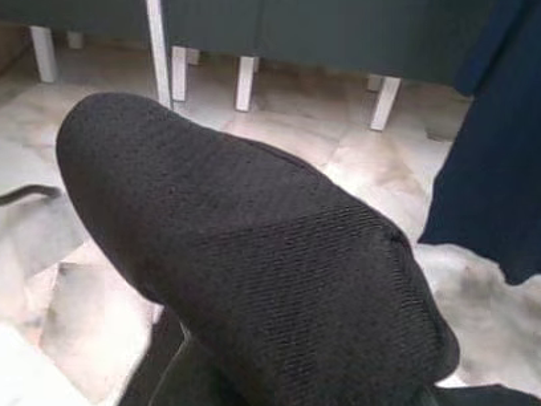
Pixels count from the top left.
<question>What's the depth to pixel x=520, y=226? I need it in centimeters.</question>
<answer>Roughly 98.9 cm from the viewpoint.</answer>
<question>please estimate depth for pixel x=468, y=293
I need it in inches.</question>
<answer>Roughly 43.4 in from the viewpoint.</answer>
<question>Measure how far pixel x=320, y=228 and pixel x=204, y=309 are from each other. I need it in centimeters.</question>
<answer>Straight line: 1.7 cm.</answer>
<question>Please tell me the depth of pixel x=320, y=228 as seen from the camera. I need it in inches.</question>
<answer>Its depth is about 2.6 in.</answer>
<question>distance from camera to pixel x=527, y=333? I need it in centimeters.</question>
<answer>The camera is 104.1 cm from pixel x=527, y=333.</answer>
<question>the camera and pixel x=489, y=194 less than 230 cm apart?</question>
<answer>yes</answer>
